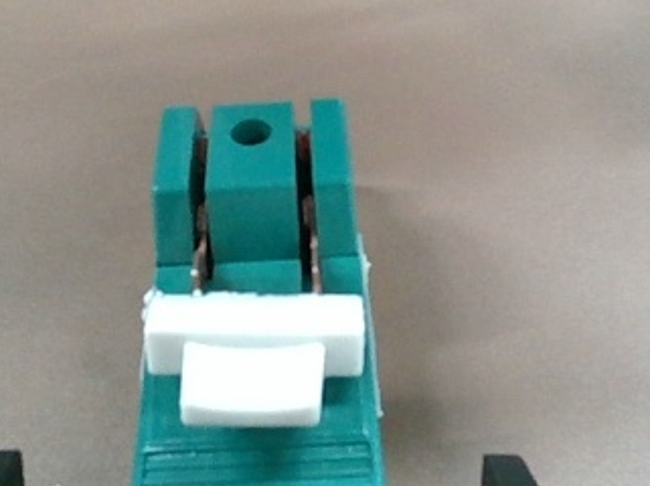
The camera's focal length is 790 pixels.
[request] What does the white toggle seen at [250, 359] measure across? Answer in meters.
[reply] It's about 0.014 m across.
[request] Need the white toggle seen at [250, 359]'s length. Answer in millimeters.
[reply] I make the white toggle seen at [250, 359] about 24 mm.
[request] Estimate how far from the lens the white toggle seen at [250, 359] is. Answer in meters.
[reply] Close to 0.134 m.
